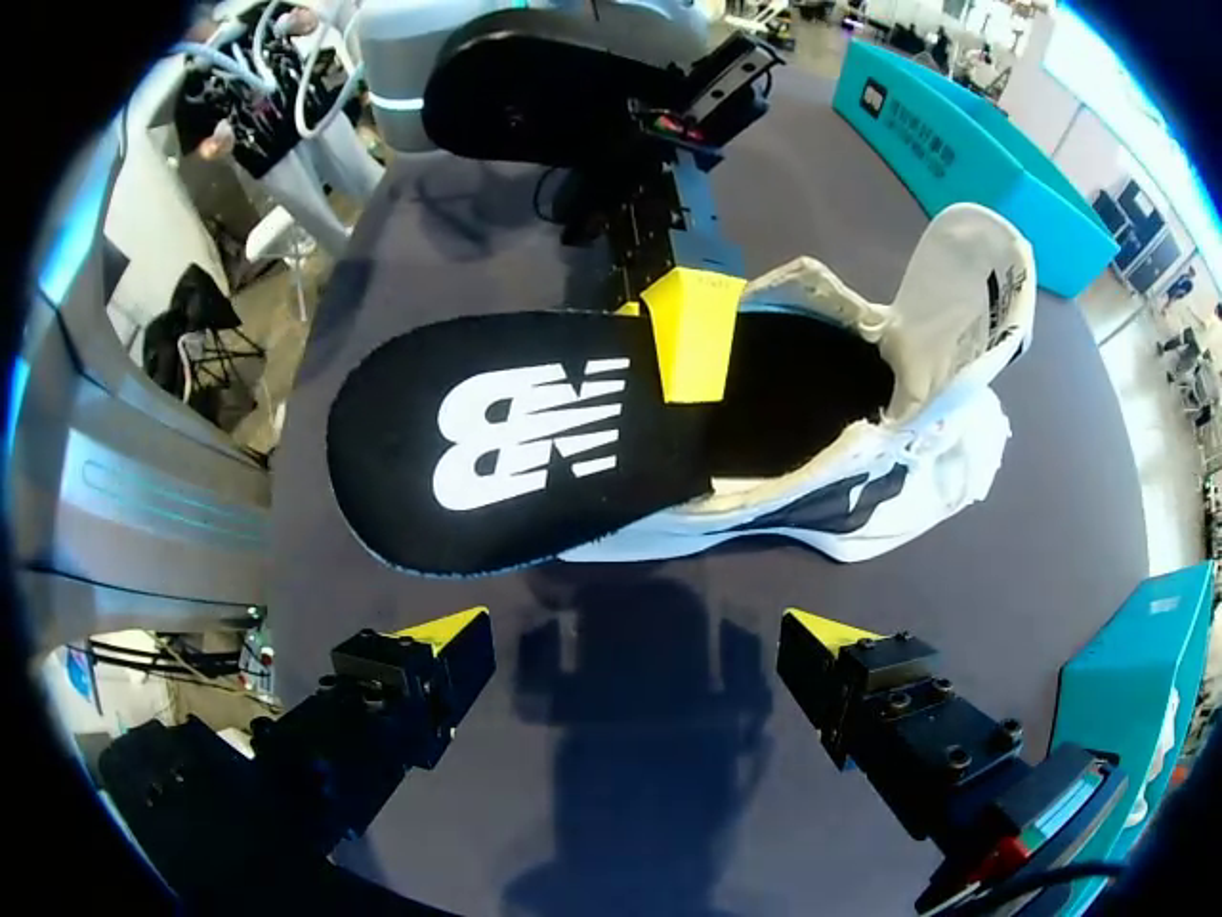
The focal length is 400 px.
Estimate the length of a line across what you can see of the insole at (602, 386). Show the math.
Physical span ≈ 5.6 cm
Edges: (586, 313), (632, 520)
Span in pixels = √((632 − 586)² + (520 − 313)²) = 212 px
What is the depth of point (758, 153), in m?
0.31
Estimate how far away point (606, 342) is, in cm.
10.3
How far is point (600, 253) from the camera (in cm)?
26.8
